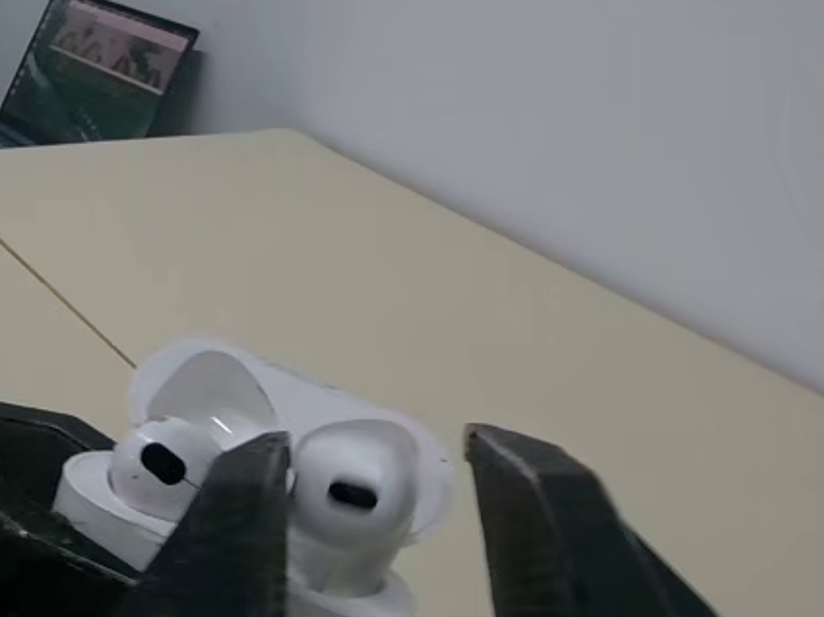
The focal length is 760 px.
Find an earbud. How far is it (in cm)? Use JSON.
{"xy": [161, 464], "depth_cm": 9.9}
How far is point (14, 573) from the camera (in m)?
0.084
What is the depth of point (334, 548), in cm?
9.4
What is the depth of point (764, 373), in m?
0.555
